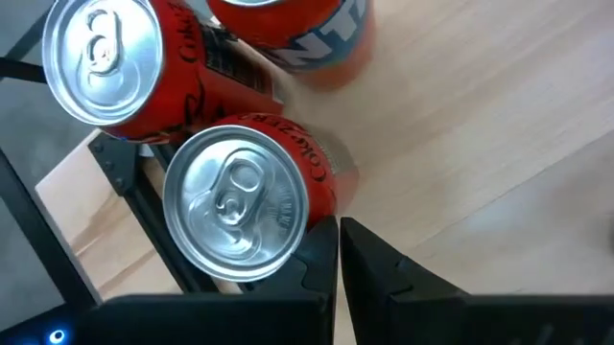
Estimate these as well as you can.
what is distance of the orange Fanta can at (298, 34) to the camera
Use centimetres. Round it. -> 11
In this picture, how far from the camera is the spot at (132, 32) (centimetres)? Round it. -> 11
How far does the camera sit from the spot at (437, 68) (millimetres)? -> 197
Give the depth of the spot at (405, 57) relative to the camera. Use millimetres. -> 201
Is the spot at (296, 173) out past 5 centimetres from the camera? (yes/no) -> Yes.
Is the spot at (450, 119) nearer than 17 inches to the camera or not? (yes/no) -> Yes.
